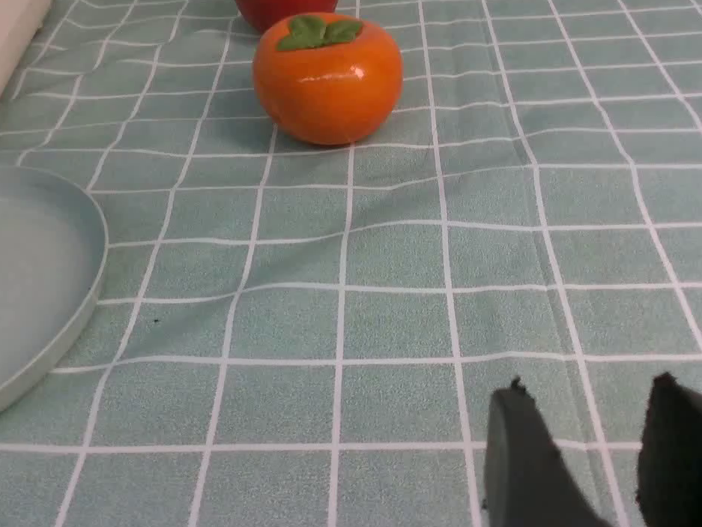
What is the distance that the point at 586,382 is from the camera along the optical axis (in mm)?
268

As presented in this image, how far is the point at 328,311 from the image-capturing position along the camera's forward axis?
302 millimetres

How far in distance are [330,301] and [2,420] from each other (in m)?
0.144

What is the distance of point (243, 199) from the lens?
368 mm

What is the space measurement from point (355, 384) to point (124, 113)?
0.901 feet

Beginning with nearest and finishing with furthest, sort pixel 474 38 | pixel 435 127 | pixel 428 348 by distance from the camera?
pixel 428 348, pixel 435 127, pixel 474 38

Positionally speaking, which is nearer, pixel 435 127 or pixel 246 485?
pixel 246 485

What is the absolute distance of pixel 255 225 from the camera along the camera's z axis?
1.157ft

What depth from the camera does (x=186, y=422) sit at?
0.867 feet

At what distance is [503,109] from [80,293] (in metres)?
0.266

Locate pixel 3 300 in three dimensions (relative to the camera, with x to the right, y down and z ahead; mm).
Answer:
(-165, 17, 317)

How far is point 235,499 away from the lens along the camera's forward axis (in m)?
0.239

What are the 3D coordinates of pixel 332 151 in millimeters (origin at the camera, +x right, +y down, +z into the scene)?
(-11, -66, 397)

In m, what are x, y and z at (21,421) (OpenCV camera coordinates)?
(-0.133, 0.064, 0.269)

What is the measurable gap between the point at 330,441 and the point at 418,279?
92 millimetres

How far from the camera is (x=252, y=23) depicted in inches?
19.84

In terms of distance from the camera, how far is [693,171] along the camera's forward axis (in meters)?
0.360

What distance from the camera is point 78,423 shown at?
26.6 cm

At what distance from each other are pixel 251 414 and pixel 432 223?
13.5cm

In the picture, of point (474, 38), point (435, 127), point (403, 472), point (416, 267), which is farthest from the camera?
point (474, 38)

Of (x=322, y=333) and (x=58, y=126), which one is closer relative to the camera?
(x=322, y=333)

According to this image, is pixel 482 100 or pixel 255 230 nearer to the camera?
pixel 255 230

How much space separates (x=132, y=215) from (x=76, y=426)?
13.4cm
